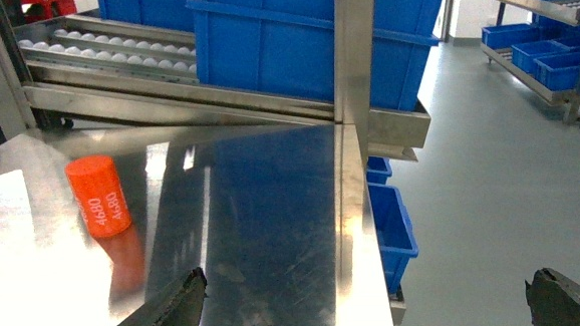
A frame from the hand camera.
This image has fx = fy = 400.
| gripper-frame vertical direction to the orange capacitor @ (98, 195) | down |
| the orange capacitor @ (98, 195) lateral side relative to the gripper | left |
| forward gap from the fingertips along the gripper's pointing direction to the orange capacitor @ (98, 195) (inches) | 11.2 |
